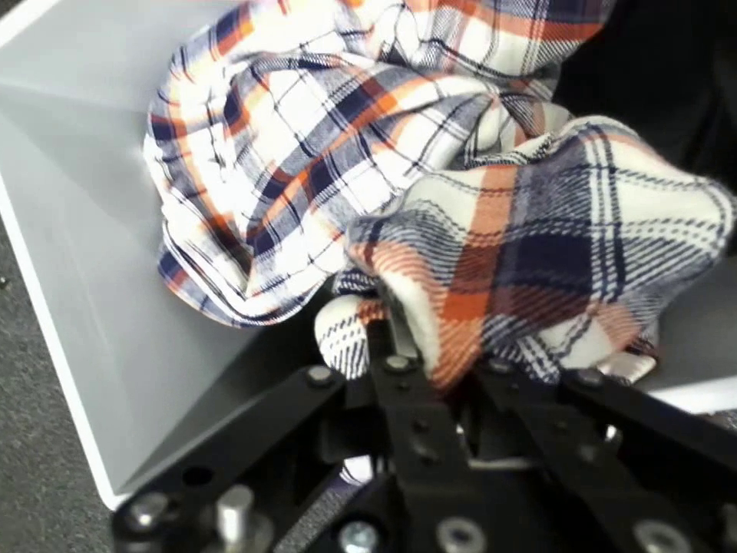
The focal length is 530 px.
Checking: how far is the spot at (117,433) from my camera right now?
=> 43.9 cm
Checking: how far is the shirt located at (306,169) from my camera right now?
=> 44.4 cm
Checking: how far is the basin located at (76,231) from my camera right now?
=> 46.4 cm
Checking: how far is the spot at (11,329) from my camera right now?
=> 149.5 cm
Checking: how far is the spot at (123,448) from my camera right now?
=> 43.9 cm
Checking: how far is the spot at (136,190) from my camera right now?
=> 55.0 cm
